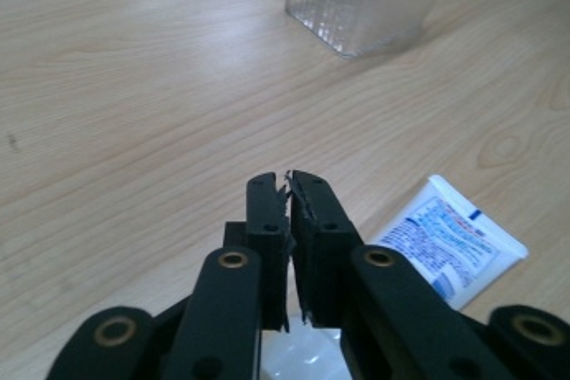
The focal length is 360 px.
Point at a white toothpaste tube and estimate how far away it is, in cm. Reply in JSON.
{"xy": [458, 248], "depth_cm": 17.7}
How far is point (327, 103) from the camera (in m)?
0.251
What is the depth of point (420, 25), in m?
0.309
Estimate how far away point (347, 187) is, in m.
0.212
